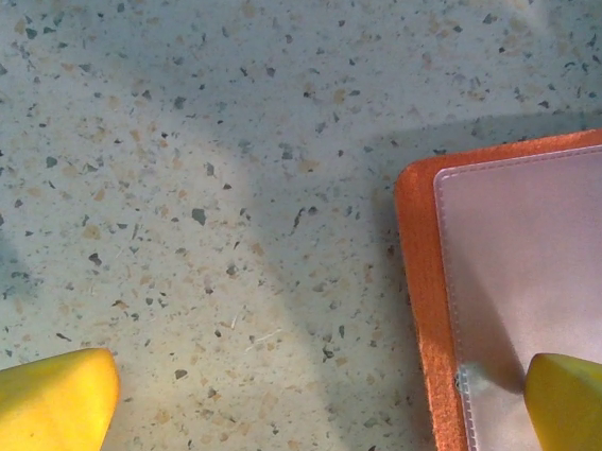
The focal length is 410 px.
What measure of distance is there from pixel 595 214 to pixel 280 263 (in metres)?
0.079

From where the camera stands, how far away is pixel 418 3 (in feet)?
0.345

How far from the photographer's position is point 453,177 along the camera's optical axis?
0.098 metres

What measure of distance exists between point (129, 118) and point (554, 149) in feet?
0.344

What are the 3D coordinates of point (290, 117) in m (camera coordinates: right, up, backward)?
(-0.003, 0.027, -0.105)

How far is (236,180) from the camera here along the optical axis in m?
0.105

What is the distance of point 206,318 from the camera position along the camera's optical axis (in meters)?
0.105

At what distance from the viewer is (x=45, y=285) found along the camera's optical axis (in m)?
0.104

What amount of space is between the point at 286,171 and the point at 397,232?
0.107 feet

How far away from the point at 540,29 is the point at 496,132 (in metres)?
0.030

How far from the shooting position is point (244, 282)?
10.5 centimetres

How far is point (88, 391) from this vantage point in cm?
8.4

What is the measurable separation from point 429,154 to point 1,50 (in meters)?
0.110

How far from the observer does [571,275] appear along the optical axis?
99 mm

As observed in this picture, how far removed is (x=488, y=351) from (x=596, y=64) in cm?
8.1

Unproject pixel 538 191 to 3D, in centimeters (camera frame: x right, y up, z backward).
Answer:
(5.8, 0.8, -9.8)

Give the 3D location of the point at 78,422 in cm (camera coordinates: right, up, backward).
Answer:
(-4.3, -3.8, -8.1)

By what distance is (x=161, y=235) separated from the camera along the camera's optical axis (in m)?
0.104
